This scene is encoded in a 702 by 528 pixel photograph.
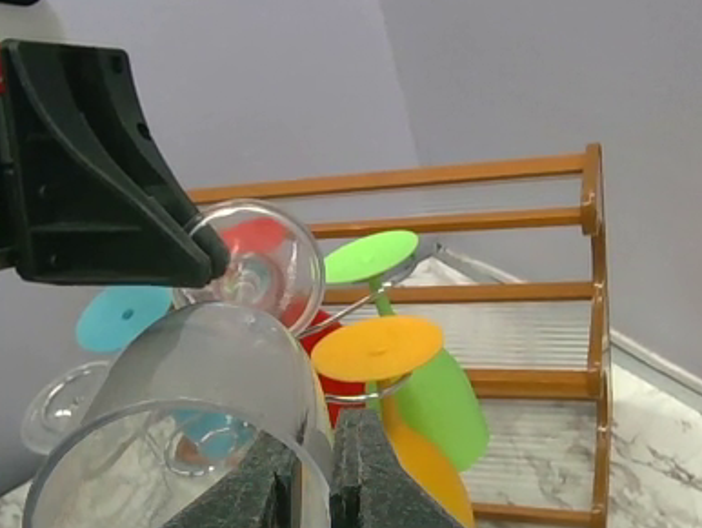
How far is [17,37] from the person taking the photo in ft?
1.055

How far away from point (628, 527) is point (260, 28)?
0.699m

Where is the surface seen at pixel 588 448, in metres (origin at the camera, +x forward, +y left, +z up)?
(0.718, -0.244, -0.190)

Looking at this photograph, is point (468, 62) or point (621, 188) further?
point (468, 62)

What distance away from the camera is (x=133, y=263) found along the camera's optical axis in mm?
307

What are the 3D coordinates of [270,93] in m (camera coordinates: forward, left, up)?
(0.942, 0.104, 0.216)

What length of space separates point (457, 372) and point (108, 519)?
39.0cm

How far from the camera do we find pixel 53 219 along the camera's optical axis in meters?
0.307

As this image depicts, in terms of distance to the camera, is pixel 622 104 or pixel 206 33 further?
pixel 206 33

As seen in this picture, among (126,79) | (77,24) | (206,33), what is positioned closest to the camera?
(126,79)

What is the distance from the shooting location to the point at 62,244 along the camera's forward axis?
30.8 cm

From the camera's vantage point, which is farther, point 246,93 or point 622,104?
point 246,93

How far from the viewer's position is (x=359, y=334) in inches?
16.65

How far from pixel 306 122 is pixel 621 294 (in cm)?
46.1

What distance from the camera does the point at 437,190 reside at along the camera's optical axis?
2.179 feet

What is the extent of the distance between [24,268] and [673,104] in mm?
569

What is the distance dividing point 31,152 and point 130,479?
197mm

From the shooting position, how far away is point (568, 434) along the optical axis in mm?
743

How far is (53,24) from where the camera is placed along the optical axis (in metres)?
0.343

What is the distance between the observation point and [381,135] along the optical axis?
104.7cm

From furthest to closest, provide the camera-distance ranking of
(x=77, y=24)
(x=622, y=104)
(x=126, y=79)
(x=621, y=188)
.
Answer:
(x=77, y=24), (x=621, y=188), (x=622, y=104), (x=126, y=79)

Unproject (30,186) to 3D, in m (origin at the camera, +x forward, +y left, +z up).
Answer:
(0.301, 0.133, 0.032)

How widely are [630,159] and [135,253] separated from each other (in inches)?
22.39
